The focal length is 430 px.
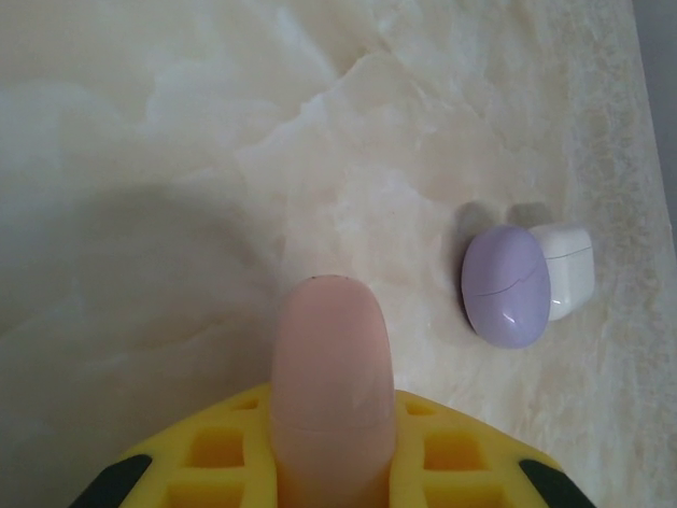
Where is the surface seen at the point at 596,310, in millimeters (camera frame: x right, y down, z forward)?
(170, 37, 278)

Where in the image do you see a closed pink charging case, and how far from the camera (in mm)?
[329,363], 63 mm

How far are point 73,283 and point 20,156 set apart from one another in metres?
0.02

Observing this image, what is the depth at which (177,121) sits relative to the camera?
3.71 inches

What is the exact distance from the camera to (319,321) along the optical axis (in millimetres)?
67

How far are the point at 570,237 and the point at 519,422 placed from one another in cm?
8.9

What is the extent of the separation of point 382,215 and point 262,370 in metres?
0.06

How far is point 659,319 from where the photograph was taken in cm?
40.0

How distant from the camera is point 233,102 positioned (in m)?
0.10

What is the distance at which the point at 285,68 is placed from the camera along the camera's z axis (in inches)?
4.63

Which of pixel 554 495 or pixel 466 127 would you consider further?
pixel 466 127

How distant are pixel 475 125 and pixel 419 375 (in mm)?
114

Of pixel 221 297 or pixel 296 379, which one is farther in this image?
pixel 221 297

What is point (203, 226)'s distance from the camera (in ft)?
0.32

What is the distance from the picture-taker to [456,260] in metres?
0.17

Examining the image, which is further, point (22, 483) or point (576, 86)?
point (576, 86)

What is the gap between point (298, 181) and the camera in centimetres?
11.7

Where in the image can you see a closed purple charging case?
[507,284]

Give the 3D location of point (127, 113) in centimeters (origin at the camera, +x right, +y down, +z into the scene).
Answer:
(-4.4, -2.9, 8.7)
